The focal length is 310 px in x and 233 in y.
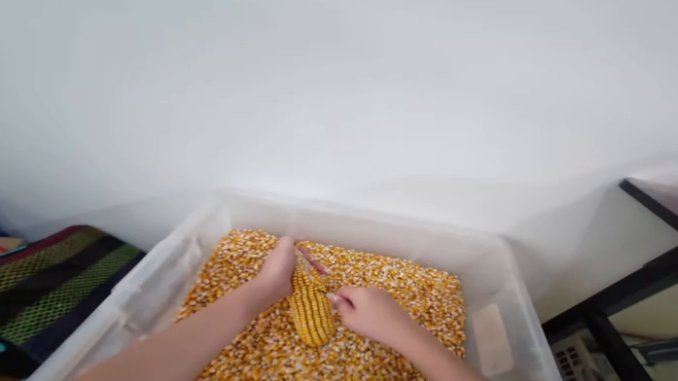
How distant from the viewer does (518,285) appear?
411mm

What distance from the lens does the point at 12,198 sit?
2.717 feet

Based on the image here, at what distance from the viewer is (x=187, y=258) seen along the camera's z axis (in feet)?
1.43

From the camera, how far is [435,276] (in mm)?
563

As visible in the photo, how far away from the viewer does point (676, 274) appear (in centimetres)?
35.3

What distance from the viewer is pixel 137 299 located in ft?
1.15

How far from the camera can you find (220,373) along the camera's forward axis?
39.4 centimetres

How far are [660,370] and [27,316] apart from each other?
4.348 ft

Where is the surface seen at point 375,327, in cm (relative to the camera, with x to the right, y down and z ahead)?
(4.0, 20.0, 32.2)

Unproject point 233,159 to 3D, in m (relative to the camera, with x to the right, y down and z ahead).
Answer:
(-0.287, -0.108, 0.887)

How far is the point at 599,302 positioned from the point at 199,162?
95.3 cm

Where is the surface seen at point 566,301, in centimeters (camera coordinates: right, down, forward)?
(52.6, 34.1, 64.6)

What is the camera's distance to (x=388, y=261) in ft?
1.84

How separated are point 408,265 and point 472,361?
0.22m

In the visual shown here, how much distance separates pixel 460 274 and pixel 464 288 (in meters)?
0.04

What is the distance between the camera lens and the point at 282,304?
1.586 ft

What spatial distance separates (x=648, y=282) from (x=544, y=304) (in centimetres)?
38.2
